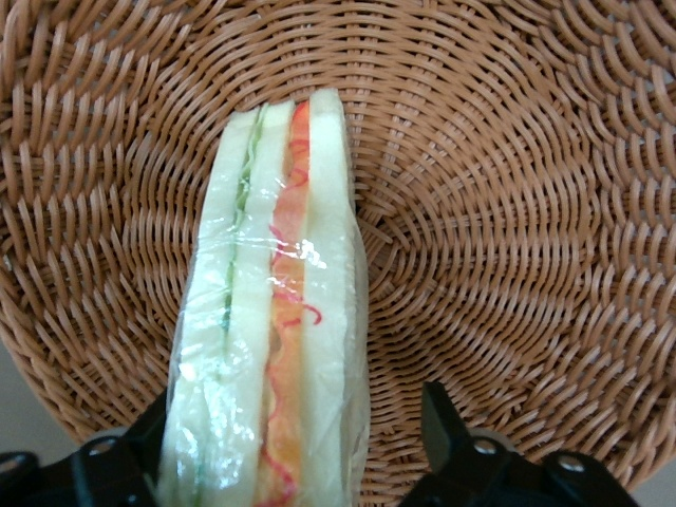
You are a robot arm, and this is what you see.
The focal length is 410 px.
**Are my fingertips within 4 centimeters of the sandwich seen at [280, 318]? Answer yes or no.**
no

